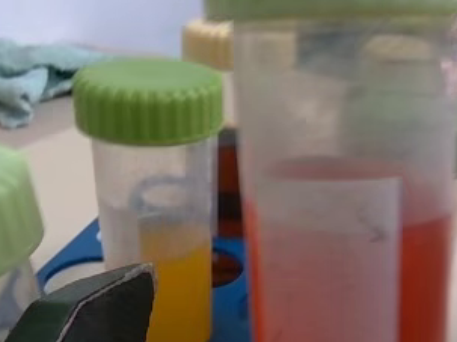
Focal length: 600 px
Is the green cap at (144, 101) more than 0.08 m in width?
nope
